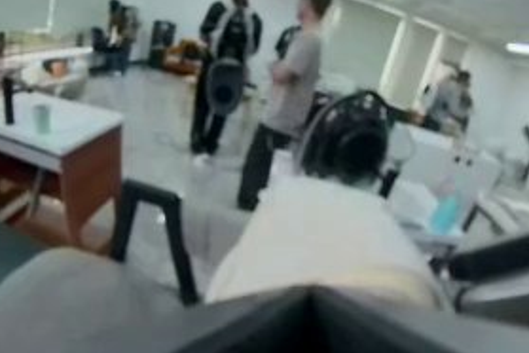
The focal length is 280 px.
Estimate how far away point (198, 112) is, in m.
2.517
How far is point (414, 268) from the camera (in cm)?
18.6
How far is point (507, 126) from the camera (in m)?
5.227
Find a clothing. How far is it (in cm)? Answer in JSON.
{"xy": [289, 105], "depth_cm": 158.0}
